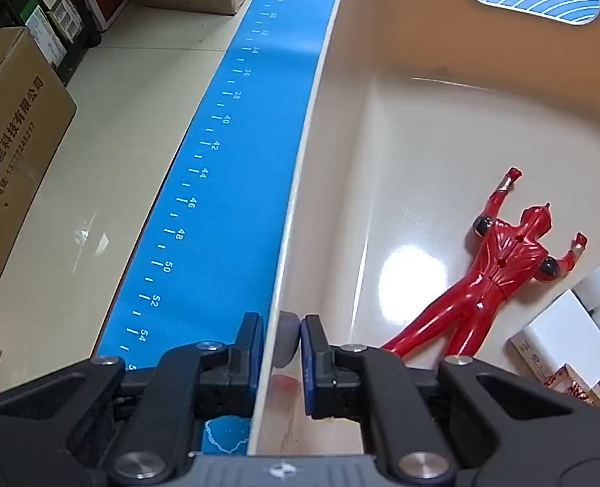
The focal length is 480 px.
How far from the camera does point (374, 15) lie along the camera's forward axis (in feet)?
0.730

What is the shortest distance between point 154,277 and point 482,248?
0.528ft

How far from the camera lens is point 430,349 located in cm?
20.4

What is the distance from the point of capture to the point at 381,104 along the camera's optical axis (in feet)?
0.879

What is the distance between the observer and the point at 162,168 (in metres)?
0.779

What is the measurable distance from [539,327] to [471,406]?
142 mm

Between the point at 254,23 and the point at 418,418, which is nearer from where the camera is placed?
the point at 418,418

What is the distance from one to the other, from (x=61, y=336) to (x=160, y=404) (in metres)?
0.696

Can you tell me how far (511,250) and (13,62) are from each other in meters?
0.767

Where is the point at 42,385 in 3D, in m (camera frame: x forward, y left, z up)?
(0.073, 0.044, -0.025)

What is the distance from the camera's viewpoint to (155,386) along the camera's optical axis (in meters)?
0.085

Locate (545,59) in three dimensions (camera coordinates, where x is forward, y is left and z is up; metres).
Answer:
(0.245, -0.147, 0.107)

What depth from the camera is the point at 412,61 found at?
0.877 feet

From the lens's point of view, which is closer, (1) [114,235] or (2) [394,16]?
(2) [394,16]

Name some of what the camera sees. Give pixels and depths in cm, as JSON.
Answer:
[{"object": "beige bin", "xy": [529, 124], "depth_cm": 26.1}, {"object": "blue mat", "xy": [219, 150], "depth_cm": 26.7}]

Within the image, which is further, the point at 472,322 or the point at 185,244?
the point at 185,244

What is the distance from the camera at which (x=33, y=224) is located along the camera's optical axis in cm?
74.9

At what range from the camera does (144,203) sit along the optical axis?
754 millimetres
